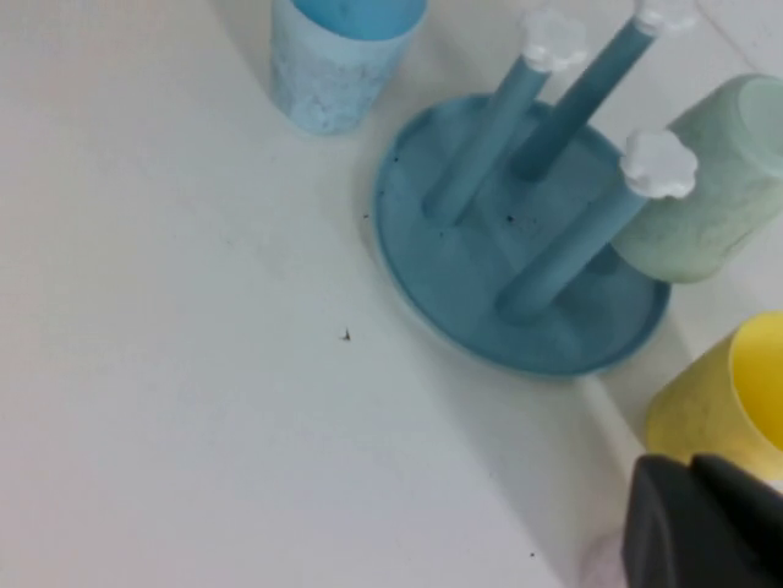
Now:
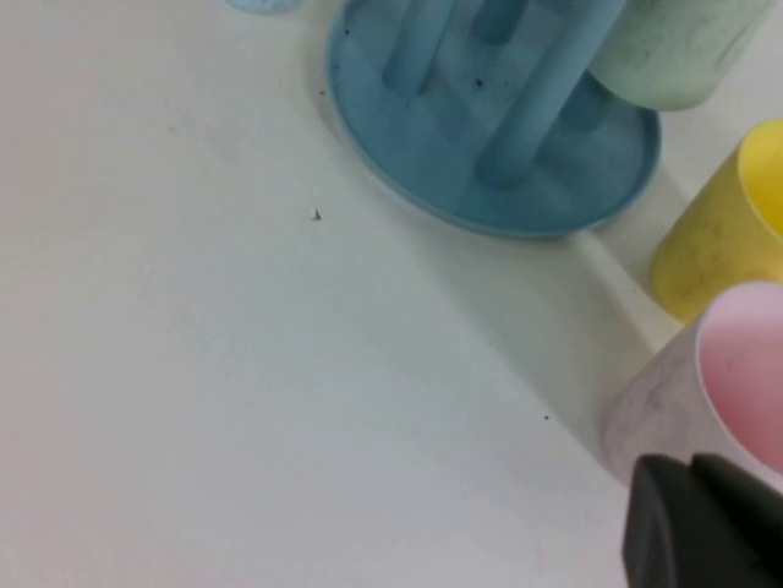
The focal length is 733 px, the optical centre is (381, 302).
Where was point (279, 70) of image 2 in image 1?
[330, 190]
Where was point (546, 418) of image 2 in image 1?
[532, 555]
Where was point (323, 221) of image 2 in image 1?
[350, 341]
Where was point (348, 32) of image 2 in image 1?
[396, 160]
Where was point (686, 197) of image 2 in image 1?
[689, 353]
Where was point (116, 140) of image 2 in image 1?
[178, 246]
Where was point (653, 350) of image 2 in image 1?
hidden
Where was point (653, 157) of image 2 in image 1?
[661, 309]
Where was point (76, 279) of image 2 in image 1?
[127, 376]
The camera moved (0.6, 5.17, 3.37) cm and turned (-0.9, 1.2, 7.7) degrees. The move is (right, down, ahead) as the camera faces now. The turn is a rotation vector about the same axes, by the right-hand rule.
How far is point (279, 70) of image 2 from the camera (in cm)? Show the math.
Same point in image 1: (330, 190)
Lens distortion: small
With the camera's turn undone = (330, 190) rotated by (0.9, -1.2, -7.7) degrees = (299, 187)
Disparity in y = 187 - 70 = 117 px
Pixels from centre = 187 - 302 = -115 px
Depth = (focal length · move down - pixels from centre · move ahead) / disparity = (733 · 5.17 - (-115) · 3.37) / 117 = (3789.61 - (-387.55)) / 117 = 4177.16 / 117 = 35.7 cm
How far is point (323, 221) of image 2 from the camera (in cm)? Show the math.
Same point in image 1: (350, 341)
Lens distortion: small
With the camera's turn undone = (350, 341) rotated by (0.9, -1.2, -7.7) degrees = (339, 334)
Disparity in y = 334 - 221 = 113 px
Pixels from centre = 334 - 302 = 32 px
Depth = (focal length · move down - pixels from centre · move ahead) / disparity = (733 · 5.17 - 32 · 3.37) / 113 = (3789.61 - 107.84) / 113 = 3681.77 / 113 = 32.6 cm
